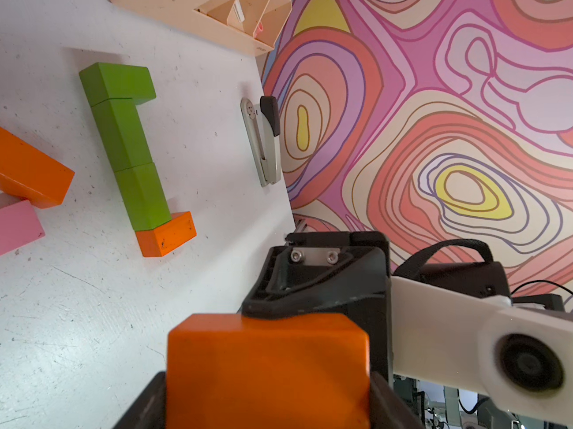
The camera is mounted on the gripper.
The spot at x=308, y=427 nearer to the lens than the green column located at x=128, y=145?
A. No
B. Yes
B.
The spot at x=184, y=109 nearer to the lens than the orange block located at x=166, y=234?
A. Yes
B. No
B.
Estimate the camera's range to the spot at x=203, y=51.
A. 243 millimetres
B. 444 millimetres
B.
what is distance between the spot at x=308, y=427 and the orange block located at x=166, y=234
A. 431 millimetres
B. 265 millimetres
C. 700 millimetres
B.
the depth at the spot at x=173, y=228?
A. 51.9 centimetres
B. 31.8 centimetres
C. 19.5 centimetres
B.
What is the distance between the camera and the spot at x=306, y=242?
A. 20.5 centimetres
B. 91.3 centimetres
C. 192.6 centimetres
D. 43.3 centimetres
A.
